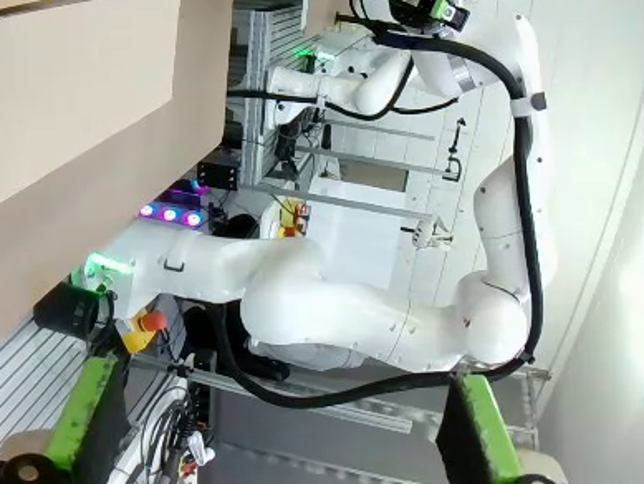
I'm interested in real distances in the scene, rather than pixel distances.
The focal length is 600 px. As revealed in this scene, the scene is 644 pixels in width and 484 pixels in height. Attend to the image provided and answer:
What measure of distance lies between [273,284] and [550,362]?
11.684 ft

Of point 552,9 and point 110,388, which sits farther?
point 552,9

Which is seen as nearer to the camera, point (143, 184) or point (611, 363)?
point (143, 184)

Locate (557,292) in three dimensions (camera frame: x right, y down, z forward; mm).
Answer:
(1554, 331, 3760)

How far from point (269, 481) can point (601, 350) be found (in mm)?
2107

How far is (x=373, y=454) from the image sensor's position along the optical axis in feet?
10.625

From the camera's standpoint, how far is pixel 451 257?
3.545m

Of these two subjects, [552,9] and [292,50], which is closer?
[292,50]

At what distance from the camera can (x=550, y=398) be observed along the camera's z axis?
3941mm

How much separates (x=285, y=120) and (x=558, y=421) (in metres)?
2.926

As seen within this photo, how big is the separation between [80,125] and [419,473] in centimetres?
311.6

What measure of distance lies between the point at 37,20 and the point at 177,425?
1.081 m

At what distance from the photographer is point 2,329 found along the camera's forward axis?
54.4 centimetres

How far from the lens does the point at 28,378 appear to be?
0.839m

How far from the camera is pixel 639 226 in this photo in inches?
126.09

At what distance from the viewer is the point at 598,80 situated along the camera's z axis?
3208 mm

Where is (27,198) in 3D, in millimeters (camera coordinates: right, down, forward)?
(-291, -43, 546)

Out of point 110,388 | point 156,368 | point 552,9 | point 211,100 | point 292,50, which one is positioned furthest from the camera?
point 552,9

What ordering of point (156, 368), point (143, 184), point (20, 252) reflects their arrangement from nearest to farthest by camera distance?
point (20, 252) → point (143, 184) → point (156, 368)

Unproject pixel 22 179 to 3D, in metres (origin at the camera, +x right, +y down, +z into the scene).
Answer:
(-0.205, -0.043, 0.377)

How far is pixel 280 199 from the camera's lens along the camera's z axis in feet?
6.922

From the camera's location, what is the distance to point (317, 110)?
2813 mm

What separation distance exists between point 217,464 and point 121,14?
300.2 cm
